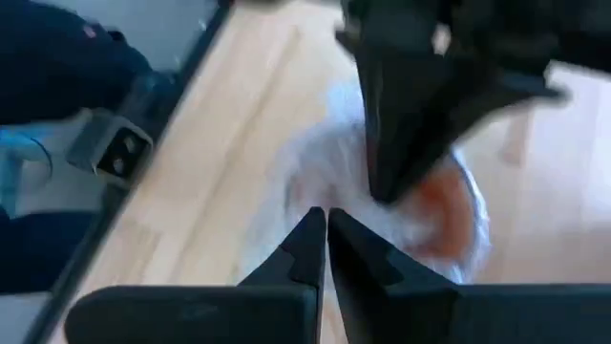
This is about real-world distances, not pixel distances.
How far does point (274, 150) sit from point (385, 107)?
158 mm

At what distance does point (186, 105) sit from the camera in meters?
0.279

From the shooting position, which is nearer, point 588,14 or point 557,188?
point 588,14

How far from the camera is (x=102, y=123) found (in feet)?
0.747

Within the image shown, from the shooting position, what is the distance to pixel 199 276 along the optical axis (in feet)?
0.798

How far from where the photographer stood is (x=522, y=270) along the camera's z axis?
22.2 centimetres

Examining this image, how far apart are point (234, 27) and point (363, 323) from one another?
29.6cm

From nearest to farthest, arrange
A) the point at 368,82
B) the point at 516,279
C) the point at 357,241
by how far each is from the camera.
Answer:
the point at 357,241, the point at 368,82, the point at 516,279

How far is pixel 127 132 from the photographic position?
24.4cm

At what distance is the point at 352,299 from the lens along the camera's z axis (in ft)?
0.245

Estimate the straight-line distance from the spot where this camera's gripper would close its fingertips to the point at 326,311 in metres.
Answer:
0.147

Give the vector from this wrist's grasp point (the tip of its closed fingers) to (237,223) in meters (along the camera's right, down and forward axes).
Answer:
(-0.066, 0.022, 0.141)

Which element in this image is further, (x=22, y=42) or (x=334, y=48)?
(x=22, y=42)

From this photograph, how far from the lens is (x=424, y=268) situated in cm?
6.5

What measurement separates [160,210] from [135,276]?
5.5 centimetres

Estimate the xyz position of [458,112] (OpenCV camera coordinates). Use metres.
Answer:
(0.055, -0.022, 0.111)

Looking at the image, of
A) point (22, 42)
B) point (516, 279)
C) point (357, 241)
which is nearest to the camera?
point (357, 241)

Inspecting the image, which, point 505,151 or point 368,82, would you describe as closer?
point 368,82

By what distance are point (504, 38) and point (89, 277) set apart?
312mm

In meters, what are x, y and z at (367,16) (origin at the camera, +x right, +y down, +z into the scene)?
(0.022, -0.055, 0.109)

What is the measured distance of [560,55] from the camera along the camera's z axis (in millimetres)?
100

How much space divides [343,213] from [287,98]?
0.191m

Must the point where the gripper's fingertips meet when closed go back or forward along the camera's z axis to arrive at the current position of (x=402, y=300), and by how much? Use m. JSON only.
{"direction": "back", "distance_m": 0.061}

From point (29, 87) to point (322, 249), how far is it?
0.612m

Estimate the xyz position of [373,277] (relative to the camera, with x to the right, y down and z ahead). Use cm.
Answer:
(1.4, 2.1, 6.1)

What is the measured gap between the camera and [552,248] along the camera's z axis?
0.224 metres

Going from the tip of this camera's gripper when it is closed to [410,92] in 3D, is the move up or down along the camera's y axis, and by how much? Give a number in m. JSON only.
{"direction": "up", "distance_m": 0.047}
